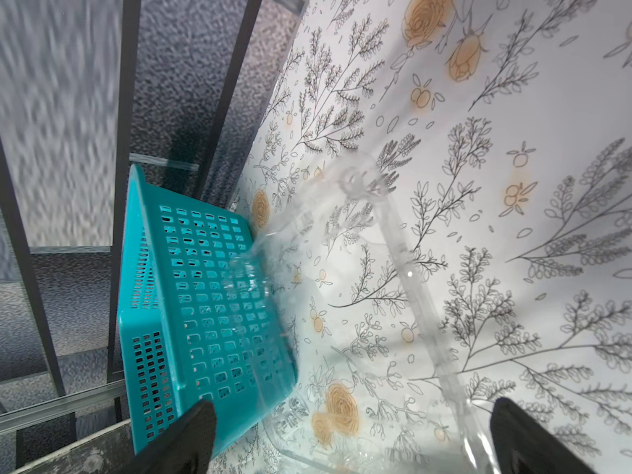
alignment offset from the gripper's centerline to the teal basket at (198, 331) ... Left 0.117 metres, then down 0.058 metres
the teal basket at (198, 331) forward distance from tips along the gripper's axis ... 0.105 metres
